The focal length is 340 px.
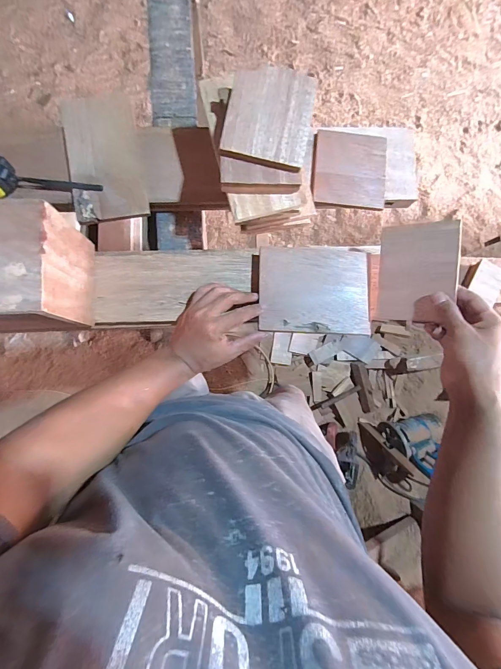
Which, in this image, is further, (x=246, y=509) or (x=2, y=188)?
(x=2, y=188)

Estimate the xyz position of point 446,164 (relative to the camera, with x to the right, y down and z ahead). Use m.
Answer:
(0.816, -0.707, 1.405)

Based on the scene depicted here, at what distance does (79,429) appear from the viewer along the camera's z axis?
1.125 feet

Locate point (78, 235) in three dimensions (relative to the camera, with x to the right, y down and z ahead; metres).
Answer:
(-0.235, -0.135, 0.460)

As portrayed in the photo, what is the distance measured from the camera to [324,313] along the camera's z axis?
20.37 inches

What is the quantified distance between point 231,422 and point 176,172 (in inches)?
16.40

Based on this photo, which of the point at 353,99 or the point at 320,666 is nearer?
the point at 320,666

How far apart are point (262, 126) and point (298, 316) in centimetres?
26.0

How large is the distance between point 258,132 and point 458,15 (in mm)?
1652

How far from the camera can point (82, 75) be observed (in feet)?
4.22

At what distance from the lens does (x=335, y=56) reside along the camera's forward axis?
134.4 cm

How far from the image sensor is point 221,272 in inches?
21.05

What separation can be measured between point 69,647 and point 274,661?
0.10 metres

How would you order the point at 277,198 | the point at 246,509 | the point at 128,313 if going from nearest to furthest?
the point at 246,509
the point at 277,198
the point at 128,313

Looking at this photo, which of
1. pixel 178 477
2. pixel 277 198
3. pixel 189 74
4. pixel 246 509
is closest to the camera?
pixel 246 509

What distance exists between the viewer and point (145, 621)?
15.6 cm

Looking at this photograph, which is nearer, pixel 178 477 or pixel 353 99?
pixel 178 477

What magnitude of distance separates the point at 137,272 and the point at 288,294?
0.24 meters

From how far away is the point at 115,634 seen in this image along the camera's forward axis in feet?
0.48

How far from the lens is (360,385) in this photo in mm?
1288

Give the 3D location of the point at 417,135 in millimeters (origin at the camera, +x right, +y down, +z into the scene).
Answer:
(687, -820, 1388)

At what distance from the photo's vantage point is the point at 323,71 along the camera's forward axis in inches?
53.21

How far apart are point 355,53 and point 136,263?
143.9 cm
